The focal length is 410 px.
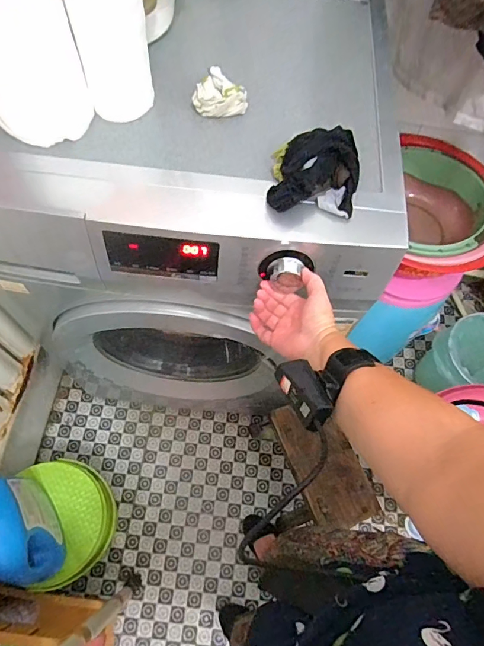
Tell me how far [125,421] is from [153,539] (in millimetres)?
338

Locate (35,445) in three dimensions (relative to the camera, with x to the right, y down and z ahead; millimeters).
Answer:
(-599, 358, 1166)

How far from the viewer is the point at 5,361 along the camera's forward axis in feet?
2.857

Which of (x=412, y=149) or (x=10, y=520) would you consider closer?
(x=10, y=520)

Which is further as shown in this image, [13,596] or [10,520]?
[13,596]

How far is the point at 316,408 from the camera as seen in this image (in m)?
0.363

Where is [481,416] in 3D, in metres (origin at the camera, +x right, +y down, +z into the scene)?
(0.507, 0.199, 0.872)

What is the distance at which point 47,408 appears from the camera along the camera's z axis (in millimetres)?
1216

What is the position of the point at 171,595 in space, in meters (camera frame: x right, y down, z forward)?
(-0.185, 0.714, 1.044)

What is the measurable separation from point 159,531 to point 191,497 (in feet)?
0.407

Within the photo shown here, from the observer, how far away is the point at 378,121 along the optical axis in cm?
58.6

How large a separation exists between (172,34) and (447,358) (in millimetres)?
1007

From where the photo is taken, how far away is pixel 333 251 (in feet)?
1.654

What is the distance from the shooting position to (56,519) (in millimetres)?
850

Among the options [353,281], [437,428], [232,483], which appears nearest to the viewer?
[437,428]

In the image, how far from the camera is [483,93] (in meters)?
0.706

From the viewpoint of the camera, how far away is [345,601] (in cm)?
29.2

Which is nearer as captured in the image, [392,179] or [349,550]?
[349,550]

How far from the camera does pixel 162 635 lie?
39.60 inches

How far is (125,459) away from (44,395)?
0.314 metres

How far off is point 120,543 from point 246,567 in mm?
346

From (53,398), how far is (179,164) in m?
0.962

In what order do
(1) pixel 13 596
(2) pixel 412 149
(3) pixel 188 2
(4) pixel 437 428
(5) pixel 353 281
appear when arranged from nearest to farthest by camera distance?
(4) pixel 437 428, (5) pixel 353 281, (3) pixel 188 2, (1) pixel 13 596, (2) pixel 412 149
